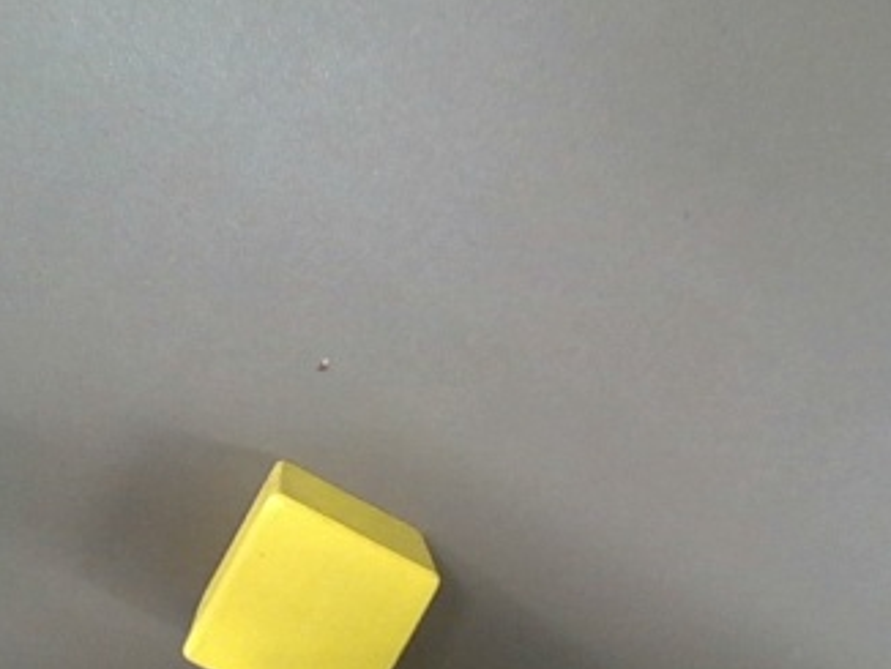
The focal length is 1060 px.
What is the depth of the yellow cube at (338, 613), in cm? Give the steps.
Real span ≈ 5.3 cm
Opposite edges: (226, 555), (405, 648)
Apparent span = √((405 − 226)² + (648 − 555)²) = 202 px
Depth = focal length × real span ÷ apparent span = 1060 × 5.3 ÷ 202 = 27.8 cm
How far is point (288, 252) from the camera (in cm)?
30.4
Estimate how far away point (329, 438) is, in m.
0.313
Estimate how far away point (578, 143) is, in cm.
30.6
